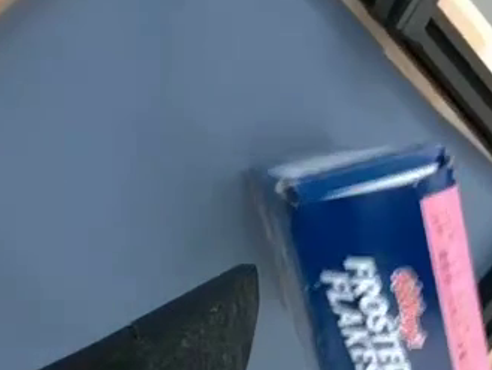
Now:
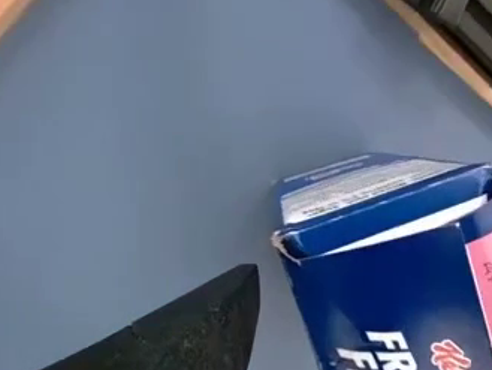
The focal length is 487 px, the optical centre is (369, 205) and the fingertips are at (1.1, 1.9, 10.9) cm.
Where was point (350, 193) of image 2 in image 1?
[332, 163]
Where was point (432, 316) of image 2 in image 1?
[392, 252]
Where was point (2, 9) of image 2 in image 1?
out of view
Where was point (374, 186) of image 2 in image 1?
[351, 158]
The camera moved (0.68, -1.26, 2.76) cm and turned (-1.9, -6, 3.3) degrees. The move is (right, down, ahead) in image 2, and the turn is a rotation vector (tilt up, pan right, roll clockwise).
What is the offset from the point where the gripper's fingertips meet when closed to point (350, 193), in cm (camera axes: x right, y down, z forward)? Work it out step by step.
In image 1: (332, 163)
Lens distortion: small
Without the rotation = (332, 163) rotated by (1.9, 6, -3.3) degrees = (380, 148)
Disparity in y = 148 - 193 = -45 px
Pixels from centre = 148 - 205 = -57 px
Depth = (focal length * move down - pixels from centre * move ahead) / disparity = (487 * (-1.26) - (-57) * 2.76) / (-45) = (-613.62 - (-157.32)) / (-45) = -456.3 / (-45) = 10.1 cm
Right of the camera = (x - centre x) * depth / focal length = (350 - 369) * 10.1 / 487 = -0.4 cm
Down from the camera = (y - centre y) * depth / focal length = (193 - 205) * 10.1 / 487 = -0.2 cm
Offset = (right, down, depth) - fingertips = (-0.4, -0.2, 10.1) - (1.1, 1.9, 10.9) = (-1.5, -2.1, -0.8) cm
Between the fingers? no
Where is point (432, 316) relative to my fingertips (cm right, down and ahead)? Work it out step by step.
In image 1: (392, 252)
Lens distortion: small
Without the rotation = (392, 252) rotated by (1.9, 6, -3.3) degrees = (446, 233)
Disparity in y = 233 - 316 = -83 px
Pixels from centre = 233 - 205 = 28 px
Depth = (focal length * move down - pixels from centre * move ahead) / disparity = (487 * (-1.26) - 28 * 2.76) / (-83) = (-613.62 - 77.28) / (-83) = -690.9 / (-83) = 8.3 cm
Right of the camera = (x - centre x) * depth / focal length = (432 - 369) * 8.3 / 487 = 1.1 cm
Down from the camera = (y - centre y) * depth / focal length = (316 - 205) * 8.3 / 487 = 1.9 cm
Offset = (right, down, depth) - fingertips = (1.1, 1.9, 8.3) - (1.1, 1.9, 10.9) = (0.0, 0.0, -2.6) cm
Between the fingers? yes
